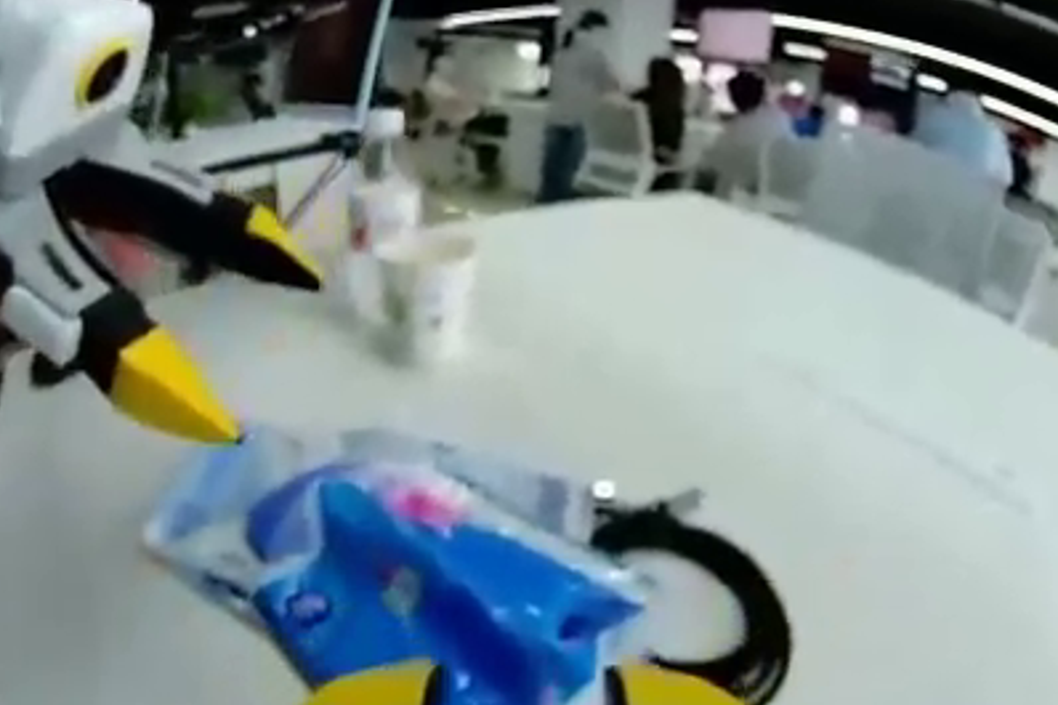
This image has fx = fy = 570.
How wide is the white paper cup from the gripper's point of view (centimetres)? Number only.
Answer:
6.0
